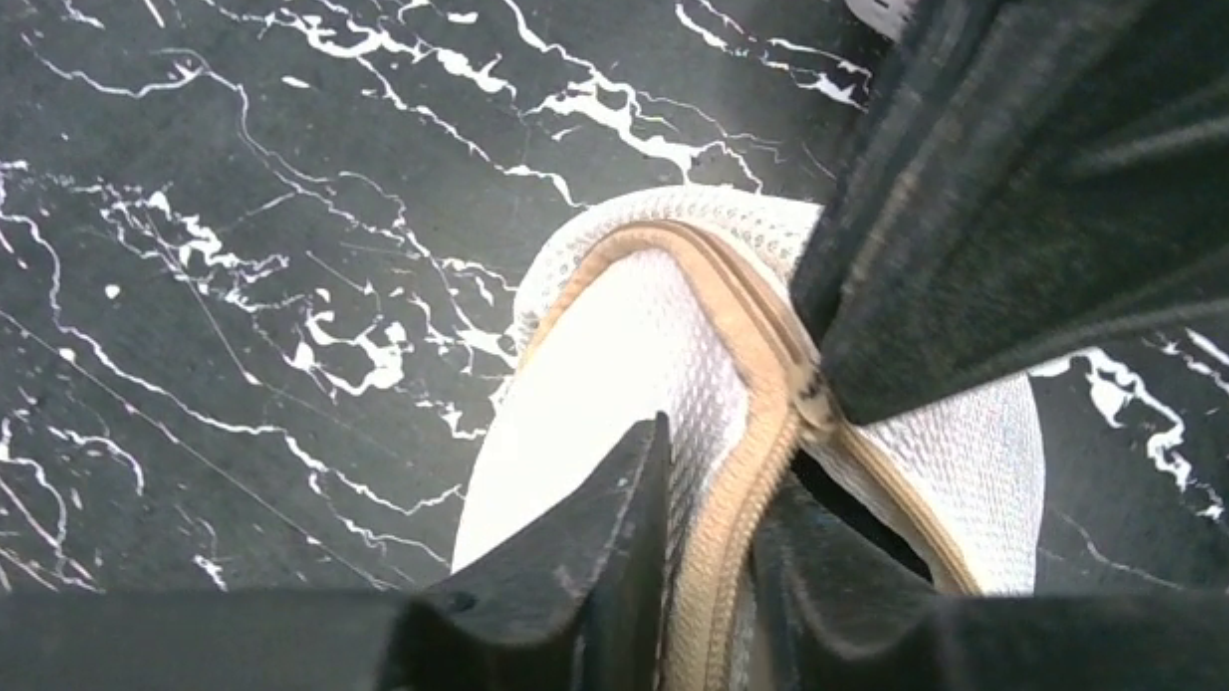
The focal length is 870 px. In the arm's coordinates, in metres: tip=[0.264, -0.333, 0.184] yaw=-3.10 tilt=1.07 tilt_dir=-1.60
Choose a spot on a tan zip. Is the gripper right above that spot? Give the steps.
Tan zip: at (751, 317)
Going straight down, the gripper lands at: (651, 479)
Error right in the image ~ 0.005 m
Error up in the image ~ 0.017 m
Image right, in the arm's axes = (cos(yaw), sin(yaw)) = (cos(-3.10), sin(-3.10)) = (-0.999, -0.042)
Image up, in the arm's axes = (-sin(yaw), cos(yaw)) = (0.042, -0.999)
Move = error right * image right + error up * image up = 0.005 * (-0.999, -0.042) + 0.017 * (0.042, -0.999) = (-0.004, -0.017) m
Goal = tip + move = (0.264, -0.333) + (-0.004, -0.017) = (0.260, -0.350) m
Distance to move = sqrt((-0.004)**2 + (-0.017)**2) = 0.017 m
Lined up (within 0.02 m)? 0.017 < 0.02, so yes
